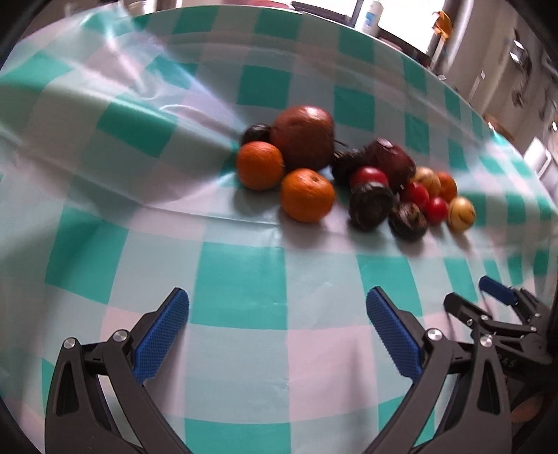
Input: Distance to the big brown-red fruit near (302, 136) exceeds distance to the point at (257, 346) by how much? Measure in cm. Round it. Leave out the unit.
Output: 6
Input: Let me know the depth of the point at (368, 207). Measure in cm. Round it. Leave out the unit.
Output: 16
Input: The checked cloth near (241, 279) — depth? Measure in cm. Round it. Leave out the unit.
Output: 13
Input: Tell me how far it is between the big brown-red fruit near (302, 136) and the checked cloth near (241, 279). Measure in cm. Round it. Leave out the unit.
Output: 12
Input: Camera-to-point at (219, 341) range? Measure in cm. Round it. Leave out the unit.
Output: 10
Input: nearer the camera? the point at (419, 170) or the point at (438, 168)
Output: point at (419, 170)
